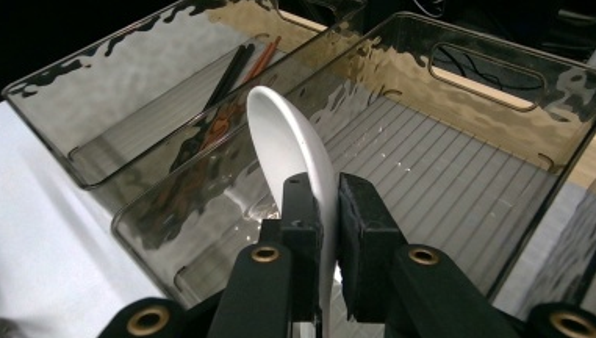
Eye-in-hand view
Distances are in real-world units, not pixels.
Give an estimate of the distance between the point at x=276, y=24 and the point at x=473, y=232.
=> Looks like 29.7 cm.
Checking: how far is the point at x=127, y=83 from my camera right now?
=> Around 32.3 cm.
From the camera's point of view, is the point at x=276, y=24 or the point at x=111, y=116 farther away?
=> Looks like the point at x=276, y=24.
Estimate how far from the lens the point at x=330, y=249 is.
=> It's roughly 8.9 cm from the lens.
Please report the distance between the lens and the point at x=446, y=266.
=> Somewhere near 6.5 cm.
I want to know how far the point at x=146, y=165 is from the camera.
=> About 19.9 cm from the camera.
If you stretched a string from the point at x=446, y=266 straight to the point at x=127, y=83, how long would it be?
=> I get 33.7 cm.
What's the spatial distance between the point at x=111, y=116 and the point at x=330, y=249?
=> Around 31.1 cm, point to point.
